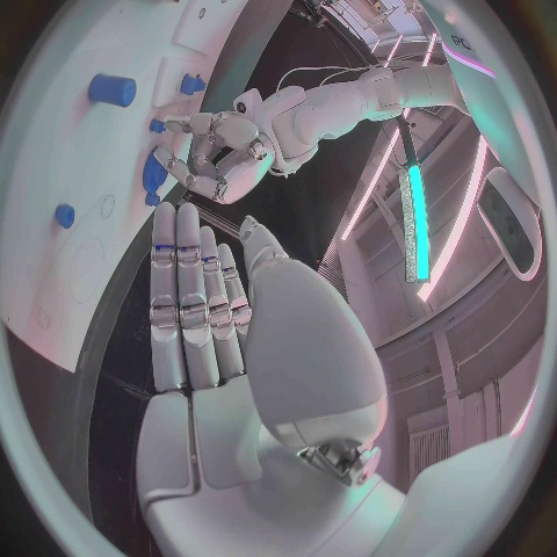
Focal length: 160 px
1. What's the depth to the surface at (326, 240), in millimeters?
1295 mm.
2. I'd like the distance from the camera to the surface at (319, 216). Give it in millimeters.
1154 mm.
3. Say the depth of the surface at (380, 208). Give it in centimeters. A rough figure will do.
223 cm.
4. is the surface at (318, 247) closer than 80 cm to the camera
No.
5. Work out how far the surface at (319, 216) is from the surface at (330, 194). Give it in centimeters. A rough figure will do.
16 cm.
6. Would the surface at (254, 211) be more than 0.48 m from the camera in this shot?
Yes.
